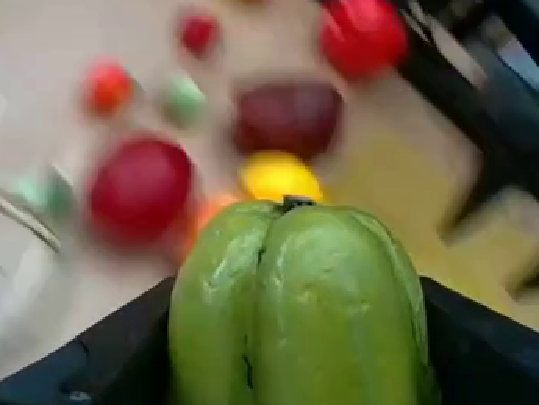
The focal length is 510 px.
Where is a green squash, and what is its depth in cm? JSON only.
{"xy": [305, 397], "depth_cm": 7.4}
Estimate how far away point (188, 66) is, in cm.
41.8
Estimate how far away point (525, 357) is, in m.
0.07
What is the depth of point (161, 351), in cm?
8.3
